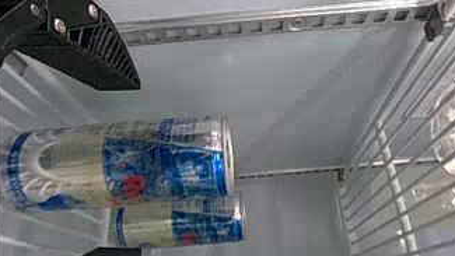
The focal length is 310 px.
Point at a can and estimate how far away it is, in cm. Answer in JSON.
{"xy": [198, 221], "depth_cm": 29.4}
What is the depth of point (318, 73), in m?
0.256
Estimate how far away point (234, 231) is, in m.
0.294
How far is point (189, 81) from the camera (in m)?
0.253
